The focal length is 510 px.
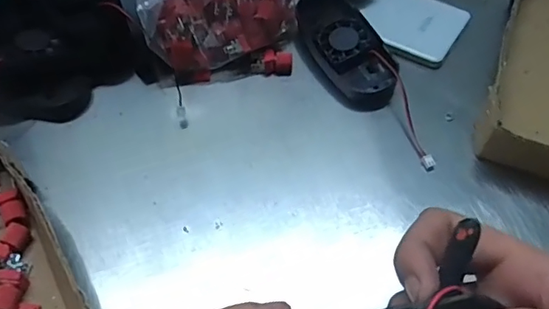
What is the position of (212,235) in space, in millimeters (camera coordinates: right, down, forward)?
(-39, 52, 320)

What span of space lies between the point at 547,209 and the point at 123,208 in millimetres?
276

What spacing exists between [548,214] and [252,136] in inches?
8.10

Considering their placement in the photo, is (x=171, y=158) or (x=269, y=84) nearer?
(x=171, y=158)

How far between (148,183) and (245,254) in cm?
8.7

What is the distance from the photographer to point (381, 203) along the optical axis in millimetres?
333

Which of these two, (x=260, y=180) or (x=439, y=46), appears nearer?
(x=260, y=180)

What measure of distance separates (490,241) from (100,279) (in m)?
0.210

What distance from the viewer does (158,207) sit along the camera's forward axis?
0.334 m

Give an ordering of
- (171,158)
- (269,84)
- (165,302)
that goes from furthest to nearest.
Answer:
(269,84) > (171,158) > (165,302)

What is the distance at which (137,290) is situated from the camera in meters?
0.290

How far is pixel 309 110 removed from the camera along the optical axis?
38.6 cm

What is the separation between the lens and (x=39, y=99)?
0.383 m

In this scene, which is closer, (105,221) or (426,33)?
(105,221)

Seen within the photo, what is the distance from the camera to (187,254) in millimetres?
312

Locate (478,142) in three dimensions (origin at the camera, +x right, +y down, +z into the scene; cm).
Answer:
(14.3, -0.8, 35.5)

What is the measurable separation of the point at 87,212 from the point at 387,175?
200 millimetres

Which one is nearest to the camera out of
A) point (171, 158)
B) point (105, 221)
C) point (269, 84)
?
point (105, 221)

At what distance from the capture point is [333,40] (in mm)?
405

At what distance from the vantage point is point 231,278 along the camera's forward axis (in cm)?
30.2

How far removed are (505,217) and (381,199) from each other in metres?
0.080

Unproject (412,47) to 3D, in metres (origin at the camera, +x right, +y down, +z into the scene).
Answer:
(0.114, -0.088, 0.418)

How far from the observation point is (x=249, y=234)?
32.2 cm
